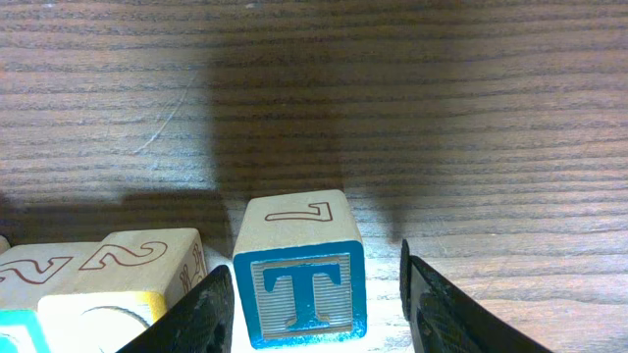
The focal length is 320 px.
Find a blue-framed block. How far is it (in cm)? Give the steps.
Position in the image: (301, 283)
Opposite edges: (242, 300), (364, 288)
Span in pixels = √((364 - 242)² + (300 - 288)²) = 123 px
True span ≈ 3.1 cm
Depth = focal length × true span / span in pixels = 320 × 3.1 / 123 = 8.1 cm
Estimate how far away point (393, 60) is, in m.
0.088
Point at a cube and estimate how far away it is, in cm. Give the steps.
Position in the image: (299, 250)
Opposite edges: (235, 275), (363, 262)
Span in pixels = √((363 - 235)² + (275 - 262)²) = 129 px
True span ≈ 3.1 cm
Depth = focal length × true span / span in pixels = 320 × 3.1 / 129 = 7.7 cm
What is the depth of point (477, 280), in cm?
11.4
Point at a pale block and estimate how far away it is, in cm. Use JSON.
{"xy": [142, 269], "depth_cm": 8.3}
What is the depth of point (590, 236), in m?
0.110
